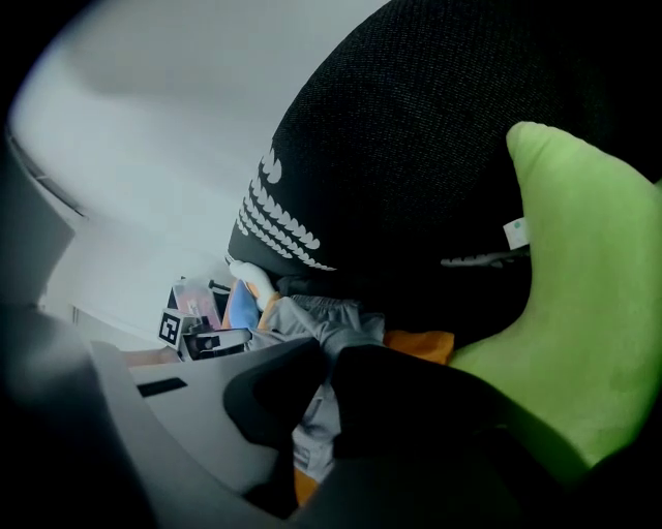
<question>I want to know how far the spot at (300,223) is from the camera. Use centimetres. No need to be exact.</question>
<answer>26 cm</answer>
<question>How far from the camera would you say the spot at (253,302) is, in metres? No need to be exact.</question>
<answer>0.70 m</answer>
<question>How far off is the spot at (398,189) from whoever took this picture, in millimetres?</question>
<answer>144 mm</answer>
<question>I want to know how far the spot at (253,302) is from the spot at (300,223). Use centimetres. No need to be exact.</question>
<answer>61 cm</answer>
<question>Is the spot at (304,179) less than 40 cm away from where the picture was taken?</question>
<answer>yep</answer>
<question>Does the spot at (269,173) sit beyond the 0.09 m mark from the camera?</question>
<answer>yep</answer>
